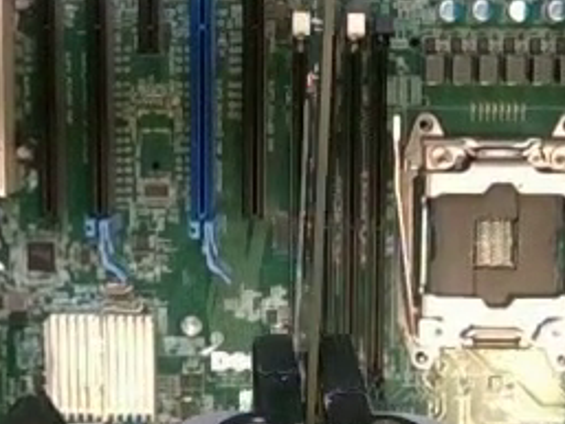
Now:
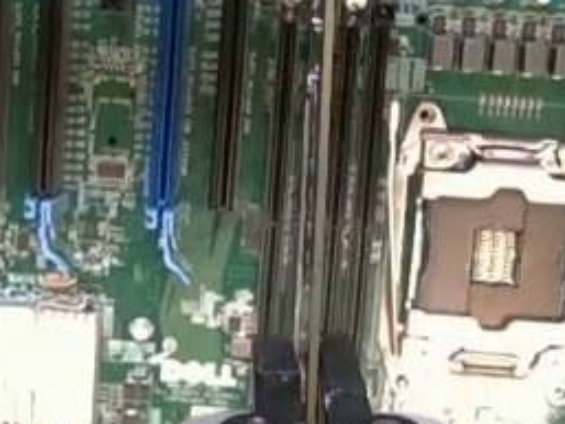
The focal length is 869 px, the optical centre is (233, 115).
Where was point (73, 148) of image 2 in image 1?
[123, 173]
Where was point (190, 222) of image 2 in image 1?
[227, 231]
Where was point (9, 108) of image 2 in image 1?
[66, 143]
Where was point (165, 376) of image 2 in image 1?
[215, 366]
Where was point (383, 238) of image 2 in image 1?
[395, 233]
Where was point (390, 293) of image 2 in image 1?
[404, 281]
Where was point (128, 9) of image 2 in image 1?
[162, 52]
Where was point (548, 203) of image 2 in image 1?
[537, 193]
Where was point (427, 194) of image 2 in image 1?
[430, 193]
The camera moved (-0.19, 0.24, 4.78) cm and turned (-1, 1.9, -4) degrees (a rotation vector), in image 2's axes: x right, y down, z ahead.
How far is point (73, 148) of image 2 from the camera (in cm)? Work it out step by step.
In image 1: (123, 173)
Lens distortion: small
Corrected for the turn = (123, 173) rotated by (1, -1.9, 4) degrees = (90, 149)
Shift in x = 90 - 73 = 17 px
Pixels from centre = 90 - 233 = -143 px
Depth = (focal length * move right - pixels from centre * move ahead) / shift = (869 * (-0.19) - (-143) * 4.78) / 17 = (-165.11 - (-683.54)) / 17 = 518.43 / 17 = 30.5 cm
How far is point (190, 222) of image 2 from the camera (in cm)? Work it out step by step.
In image 1: (227, 231)
Lens distortion: small
Corrected for the turn = (227, 231) rotated by (1, -1.9, 4) degrees = (191, 214)
Shift in y = 214 - 222 = -8 px, too small to triangulate
Depth by eye: about 30.1 cm
